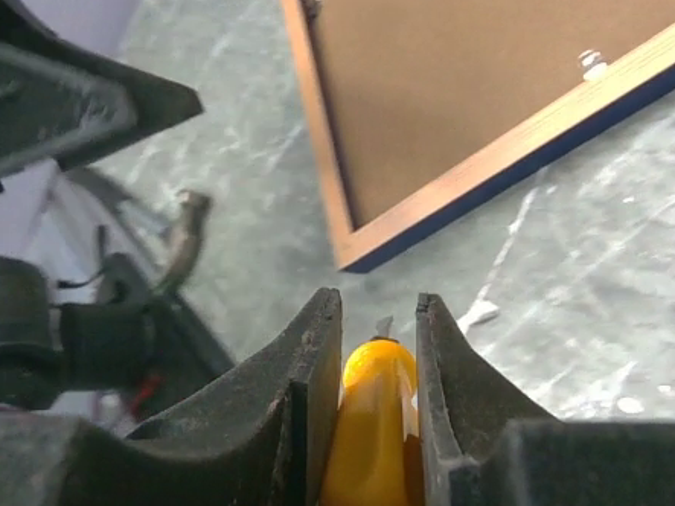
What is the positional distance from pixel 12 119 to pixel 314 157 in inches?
8.11

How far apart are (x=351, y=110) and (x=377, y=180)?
5.1 centimetres

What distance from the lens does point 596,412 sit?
0.847ft

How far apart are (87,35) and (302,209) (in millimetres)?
379

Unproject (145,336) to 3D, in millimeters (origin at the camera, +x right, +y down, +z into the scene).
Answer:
(-137, 59, 495)

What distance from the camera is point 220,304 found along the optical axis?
0.469 metres

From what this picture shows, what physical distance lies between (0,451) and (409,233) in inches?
11.79

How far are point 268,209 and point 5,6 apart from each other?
186mm

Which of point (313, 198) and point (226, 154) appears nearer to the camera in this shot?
point (313, 198)

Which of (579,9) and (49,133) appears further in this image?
(579,9)

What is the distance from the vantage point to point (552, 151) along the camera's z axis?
0.912 feet

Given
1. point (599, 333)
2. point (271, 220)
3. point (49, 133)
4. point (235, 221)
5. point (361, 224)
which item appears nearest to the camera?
point (49, 133)

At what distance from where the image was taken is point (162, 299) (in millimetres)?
515

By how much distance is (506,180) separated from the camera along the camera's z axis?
29.5 cm

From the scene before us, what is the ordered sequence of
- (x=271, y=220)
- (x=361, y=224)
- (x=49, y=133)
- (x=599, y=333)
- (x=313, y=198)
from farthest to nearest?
(x=271, y=220) > (x=313, y=198) > (x=361, y=224) > (x=599, y=333) > (x=49, y=133)

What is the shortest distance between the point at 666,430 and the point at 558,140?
25.8cm

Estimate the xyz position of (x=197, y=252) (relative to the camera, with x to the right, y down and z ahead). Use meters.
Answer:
(-0.102, -0.001, 0.501)

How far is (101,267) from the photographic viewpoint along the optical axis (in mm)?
596

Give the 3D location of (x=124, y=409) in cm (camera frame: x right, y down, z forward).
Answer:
(-15.9, 11.7, 52.1)

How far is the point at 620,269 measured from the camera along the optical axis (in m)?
0.258

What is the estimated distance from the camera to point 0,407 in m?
0.433

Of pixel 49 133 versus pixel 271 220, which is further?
pixel 271 220

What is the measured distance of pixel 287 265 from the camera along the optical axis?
1.377 feet
